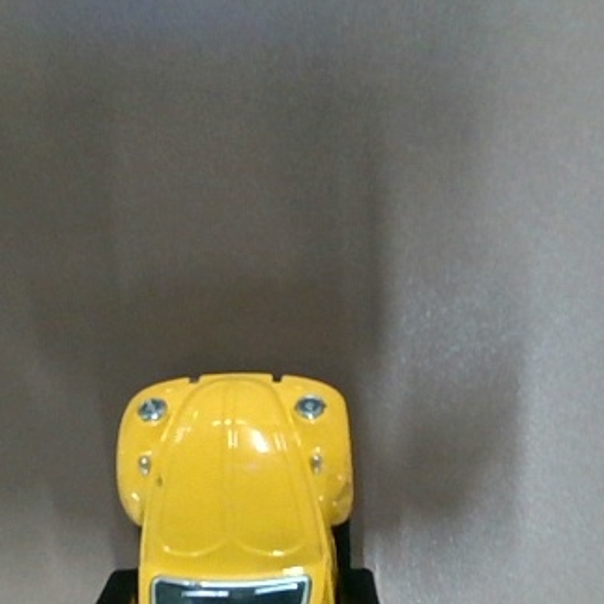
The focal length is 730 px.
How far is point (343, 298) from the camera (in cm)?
14.9
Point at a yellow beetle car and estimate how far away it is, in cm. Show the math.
Pixel: (234, 462)
Edge pixels: (139, 579), (335, 579)
Span in the image = 335 − 139 = 196 px
Actual span ≈ 3.4 cm
Distance = focal length × actual span / span in the image = 730 × 3.4 / 196 = 12.7 cm
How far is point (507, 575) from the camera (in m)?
0.16
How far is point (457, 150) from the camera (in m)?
0.14
